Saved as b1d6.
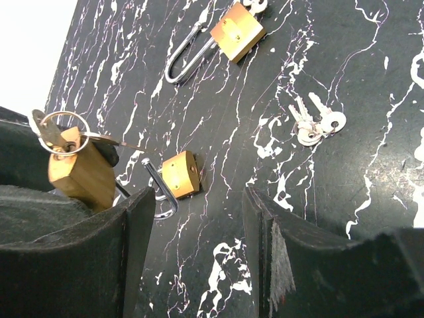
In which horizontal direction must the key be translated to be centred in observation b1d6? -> left
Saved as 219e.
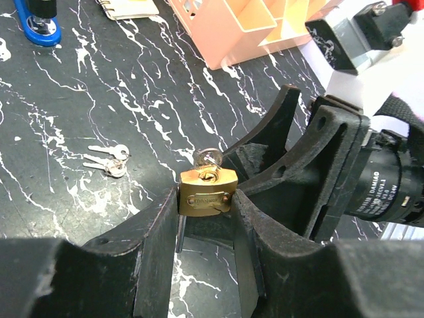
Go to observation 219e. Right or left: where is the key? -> left
